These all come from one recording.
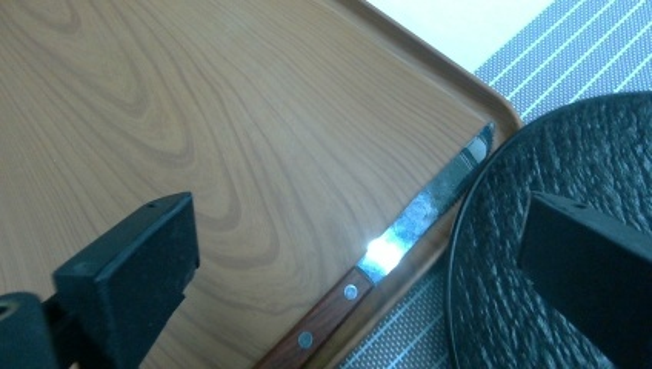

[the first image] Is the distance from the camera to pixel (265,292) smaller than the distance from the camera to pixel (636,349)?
no
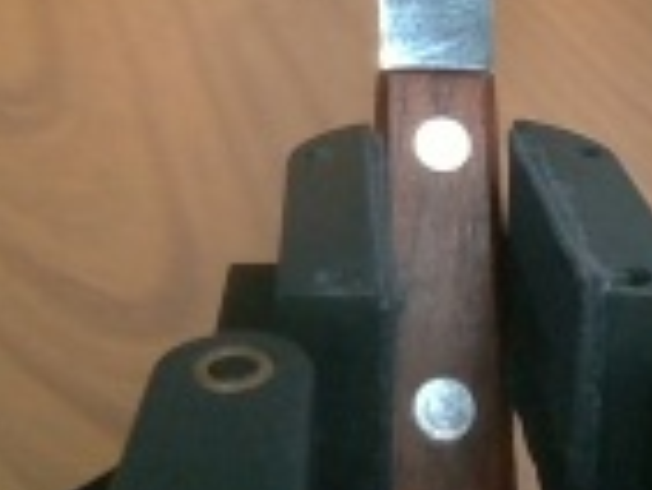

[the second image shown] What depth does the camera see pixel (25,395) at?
16.6 centimetres
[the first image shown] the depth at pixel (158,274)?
7.3 centimetres
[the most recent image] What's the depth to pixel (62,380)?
16.6 centimetres
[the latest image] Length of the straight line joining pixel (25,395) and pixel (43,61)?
6.0 centimetres
